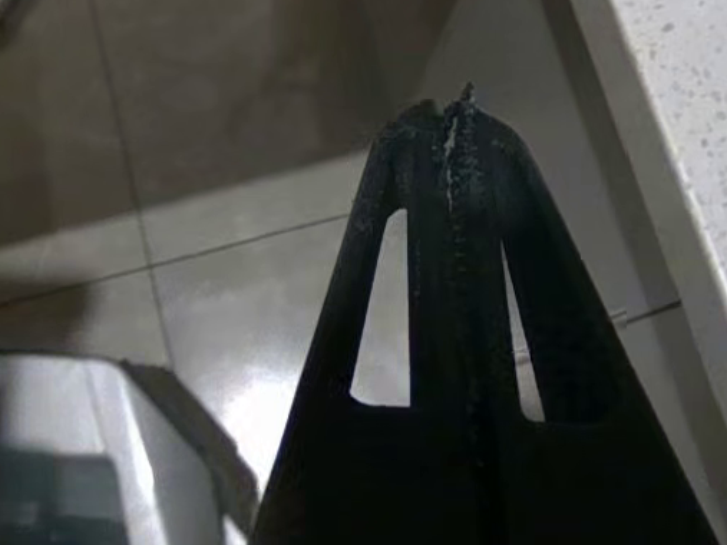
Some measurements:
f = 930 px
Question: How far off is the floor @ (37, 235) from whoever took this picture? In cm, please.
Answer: 117.9 centimeters from the camera.

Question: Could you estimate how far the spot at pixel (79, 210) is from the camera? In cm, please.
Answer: The depth is 118.4 centimeters.

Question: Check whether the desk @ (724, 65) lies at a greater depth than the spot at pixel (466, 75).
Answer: Nope

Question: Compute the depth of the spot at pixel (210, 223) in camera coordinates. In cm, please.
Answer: The depth is 119.3 centimeters.

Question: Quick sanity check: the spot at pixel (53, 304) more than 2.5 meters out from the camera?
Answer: Nope

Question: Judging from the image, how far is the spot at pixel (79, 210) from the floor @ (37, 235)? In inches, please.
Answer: I'd say 2.4 inches.

